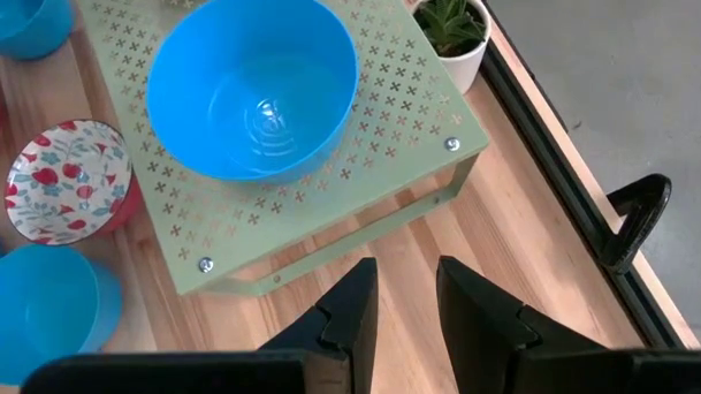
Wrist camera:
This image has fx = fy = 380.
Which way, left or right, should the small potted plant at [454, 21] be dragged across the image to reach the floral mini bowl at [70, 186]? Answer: left
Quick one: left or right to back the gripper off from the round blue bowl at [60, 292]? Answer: right
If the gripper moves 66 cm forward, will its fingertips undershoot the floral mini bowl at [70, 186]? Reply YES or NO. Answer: NO
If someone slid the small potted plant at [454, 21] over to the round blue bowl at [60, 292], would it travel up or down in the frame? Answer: down
